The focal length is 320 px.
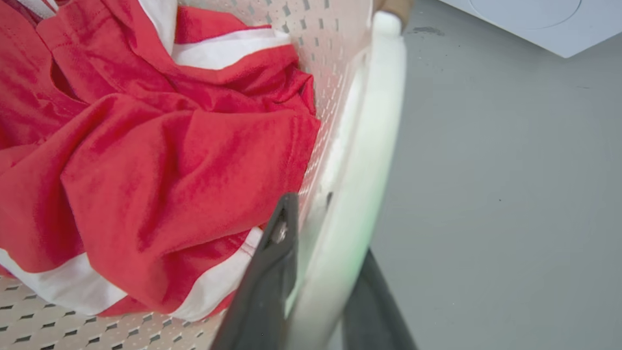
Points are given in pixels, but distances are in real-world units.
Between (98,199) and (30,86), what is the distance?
0.349 ft

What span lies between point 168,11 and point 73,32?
61 millimetres

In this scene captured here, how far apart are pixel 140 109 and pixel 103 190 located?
0.056 meters

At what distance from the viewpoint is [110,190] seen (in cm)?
17.6

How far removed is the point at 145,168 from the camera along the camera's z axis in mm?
177

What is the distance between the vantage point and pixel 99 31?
204 mm

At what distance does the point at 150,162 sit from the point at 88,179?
3.8 centimetres

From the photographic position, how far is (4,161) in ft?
0.624

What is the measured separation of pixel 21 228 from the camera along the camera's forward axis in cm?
18.0

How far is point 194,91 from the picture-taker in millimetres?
214

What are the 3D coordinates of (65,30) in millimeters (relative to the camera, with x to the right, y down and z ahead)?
(-158, -93, 199)

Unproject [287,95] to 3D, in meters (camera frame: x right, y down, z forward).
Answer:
(-0.017, -0.056, 0.225)

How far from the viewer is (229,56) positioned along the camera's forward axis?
212 mm

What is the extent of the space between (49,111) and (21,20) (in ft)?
0.198

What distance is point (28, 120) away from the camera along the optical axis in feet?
0.676

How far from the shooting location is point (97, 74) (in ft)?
0.688

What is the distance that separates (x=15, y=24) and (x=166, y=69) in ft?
0.341

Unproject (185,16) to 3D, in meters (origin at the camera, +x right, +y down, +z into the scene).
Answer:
(-0.088, -0.111, 0.223)
